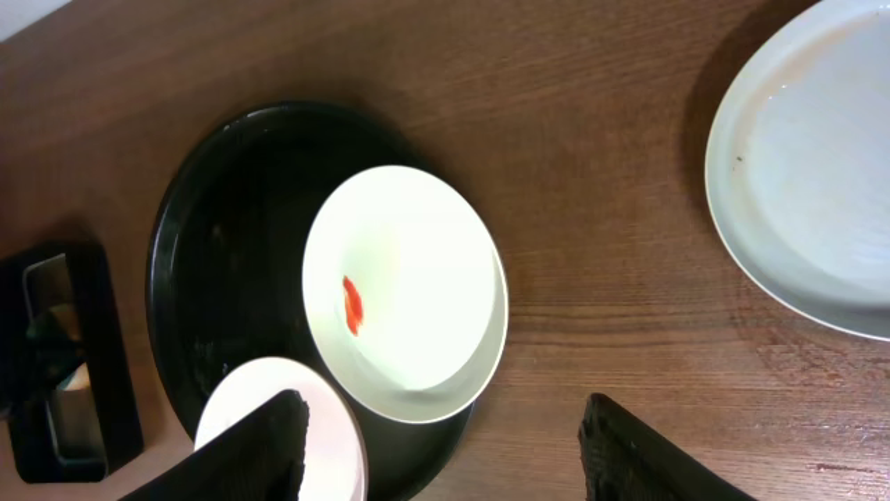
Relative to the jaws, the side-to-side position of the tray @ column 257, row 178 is 173 millimetres to the left.
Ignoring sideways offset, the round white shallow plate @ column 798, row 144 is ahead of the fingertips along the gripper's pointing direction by 187 millimetres.
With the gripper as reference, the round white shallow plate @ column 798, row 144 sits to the right.
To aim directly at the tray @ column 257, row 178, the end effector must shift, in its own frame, down.
